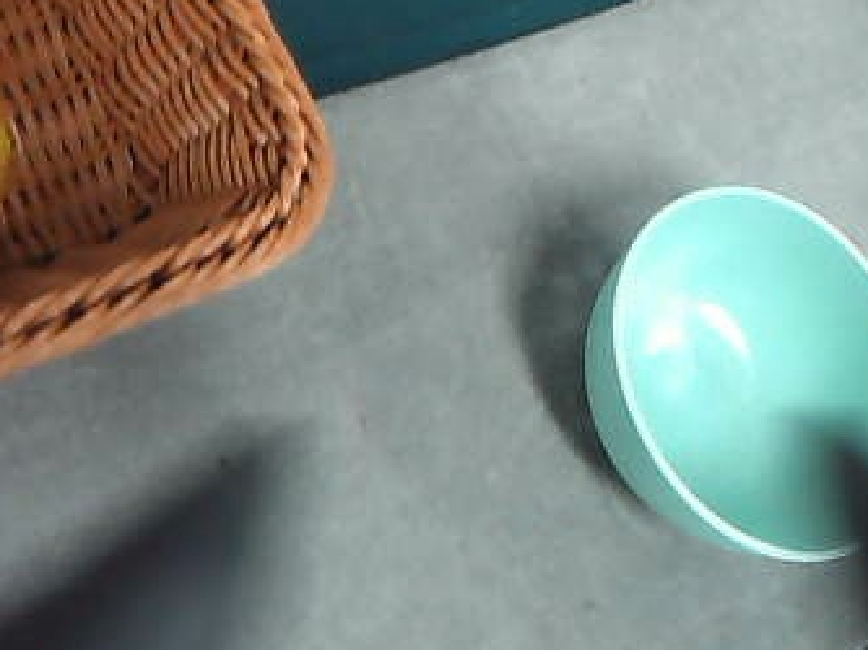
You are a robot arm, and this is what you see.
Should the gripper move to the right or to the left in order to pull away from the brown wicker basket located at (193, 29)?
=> right
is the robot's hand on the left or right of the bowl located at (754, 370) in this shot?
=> left
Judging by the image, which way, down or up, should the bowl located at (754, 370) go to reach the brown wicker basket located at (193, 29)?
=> up
